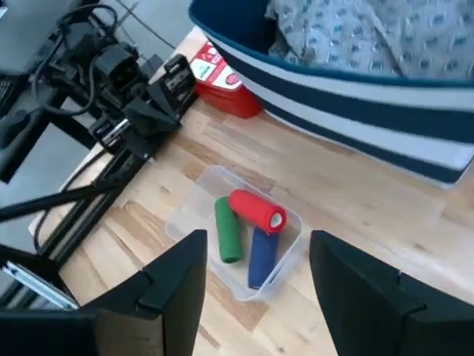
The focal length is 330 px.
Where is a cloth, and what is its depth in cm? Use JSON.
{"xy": [413, 39], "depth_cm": 42.6}
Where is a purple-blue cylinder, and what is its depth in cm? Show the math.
Pixel: (264, 241)
Edge pixels: (249, 257), (276, 261)
Span in the image = √((276 − 249)² + (261 − 257)²) = 27 px
Real span ≈ 3.9 cm
Distance from the camera = focal length × real span / span in the image = 330 × 3.9 / 27 = 47.7 cm
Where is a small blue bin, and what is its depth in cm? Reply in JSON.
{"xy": [419, 123], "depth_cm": 33.2}
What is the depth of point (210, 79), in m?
0.636
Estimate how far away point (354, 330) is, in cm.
7.6
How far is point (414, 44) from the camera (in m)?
0.425
